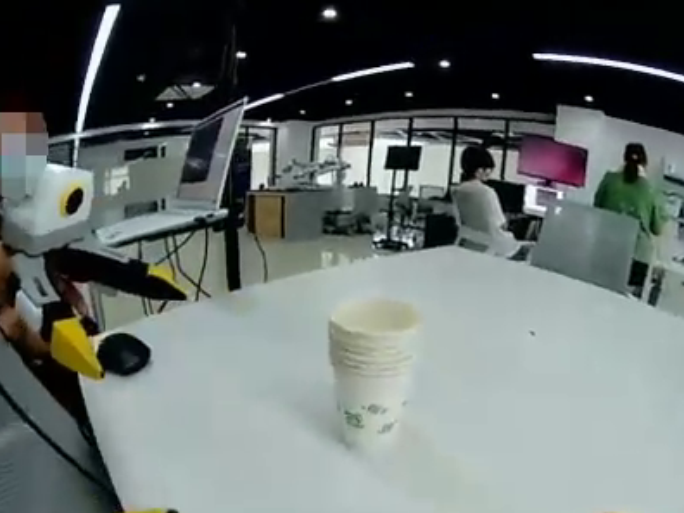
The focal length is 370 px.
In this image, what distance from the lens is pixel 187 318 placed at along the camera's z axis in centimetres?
58.9

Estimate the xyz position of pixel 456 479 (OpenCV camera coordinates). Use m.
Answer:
(0.093, 0.180, 0.246)

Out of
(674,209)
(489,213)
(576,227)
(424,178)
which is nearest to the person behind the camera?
(576,227)

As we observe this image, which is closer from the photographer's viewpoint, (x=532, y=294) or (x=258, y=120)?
(x=532, y=294)

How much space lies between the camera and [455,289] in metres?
0.783

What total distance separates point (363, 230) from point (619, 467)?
529.1 cm

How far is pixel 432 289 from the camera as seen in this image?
0.765 m

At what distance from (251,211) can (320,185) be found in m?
1.114

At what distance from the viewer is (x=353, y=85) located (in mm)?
5553

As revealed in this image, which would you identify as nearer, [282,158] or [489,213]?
[489,213]

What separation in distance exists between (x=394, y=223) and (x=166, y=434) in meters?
5.218

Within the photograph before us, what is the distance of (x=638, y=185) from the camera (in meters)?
1.742

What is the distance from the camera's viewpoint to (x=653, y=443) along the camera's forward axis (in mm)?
254

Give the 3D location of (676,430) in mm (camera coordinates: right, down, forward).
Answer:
(412, 186, 266)

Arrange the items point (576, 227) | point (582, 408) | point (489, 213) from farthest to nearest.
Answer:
point (489, 213), point (576, 227), point (582, 408)

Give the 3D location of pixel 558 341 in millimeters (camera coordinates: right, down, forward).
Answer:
(365, 128, 524)

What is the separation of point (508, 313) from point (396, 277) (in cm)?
28.8

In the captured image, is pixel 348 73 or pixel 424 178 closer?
pixel 348 73

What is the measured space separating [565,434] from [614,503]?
10.3 centimetres

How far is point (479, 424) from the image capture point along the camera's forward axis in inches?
12.53

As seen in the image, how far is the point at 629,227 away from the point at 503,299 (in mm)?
1022

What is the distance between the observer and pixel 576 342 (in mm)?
520

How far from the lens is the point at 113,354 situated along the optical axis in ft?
1.358
